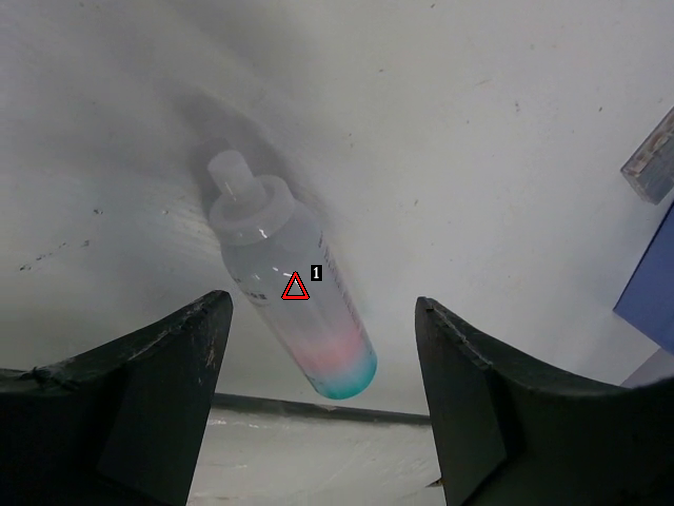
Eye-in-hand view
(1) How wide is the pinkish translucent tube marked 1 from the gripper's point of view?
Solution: ~4.1 centimeters.
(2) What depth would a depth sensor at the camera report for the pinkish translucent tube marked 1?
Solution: ~17.2 centimeters.
